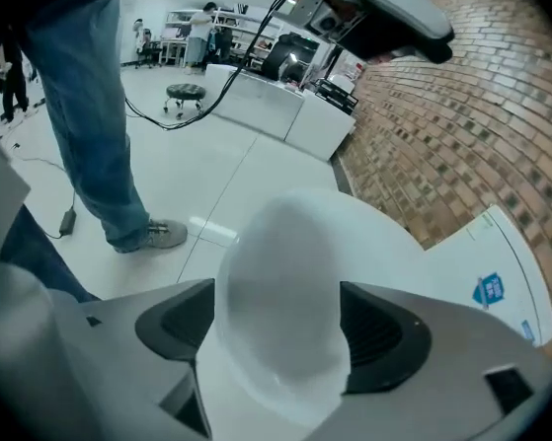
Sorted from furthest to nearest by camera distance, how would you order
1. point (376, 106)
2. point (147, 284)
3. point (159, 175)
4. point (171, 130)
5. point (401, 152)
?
point (376, 106) > point (171, 130) > point (401, 152) > point (159, 175) > point (147, 284)

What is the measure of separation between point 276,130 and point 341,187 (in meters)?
0.786

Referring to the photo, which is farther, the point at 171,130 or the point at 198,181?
the point at 171,130

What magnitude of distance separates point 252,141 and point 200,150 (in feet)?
1.462

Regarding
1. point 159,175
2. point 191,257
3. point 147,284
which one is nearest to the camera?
point 147,284

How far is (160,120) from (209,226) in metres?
1.015

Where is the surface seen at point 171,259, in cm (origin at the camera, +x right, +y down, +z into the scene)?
(-35.7, 14.1, 44.3)

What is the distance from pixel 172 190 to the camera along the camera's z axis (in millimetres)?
588

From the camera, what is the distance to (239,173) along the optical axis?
82.7cm

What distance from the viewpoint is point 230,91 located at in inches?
37.97

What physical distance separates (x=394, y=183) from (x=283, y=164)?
0.749m

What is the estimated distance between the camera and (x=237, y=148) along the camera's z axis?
0.959 m

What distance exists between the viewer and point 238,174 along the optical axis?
0.820 meters

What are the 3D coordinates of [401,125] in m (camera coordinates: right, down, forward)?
(0.799, -0.583, 0.667)

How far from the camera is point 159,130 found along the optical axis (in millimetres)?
759

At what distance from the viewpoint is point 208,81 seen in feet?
2.926

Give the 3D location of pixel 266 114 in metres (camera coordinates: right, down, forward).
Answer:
(-0.086, -0.924, 1.121)

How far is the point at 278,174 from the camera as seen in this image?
3.202ft

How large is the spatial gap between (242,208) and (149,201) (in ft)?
1.366

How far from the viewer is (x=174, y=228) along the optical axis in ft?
1.550

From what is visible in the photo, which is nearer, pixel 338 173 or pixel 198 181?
pixel 198 181

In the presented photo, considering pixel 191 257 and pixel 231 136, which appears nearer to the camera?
pixel 191 257

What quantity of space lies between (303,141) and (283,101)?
0.413m
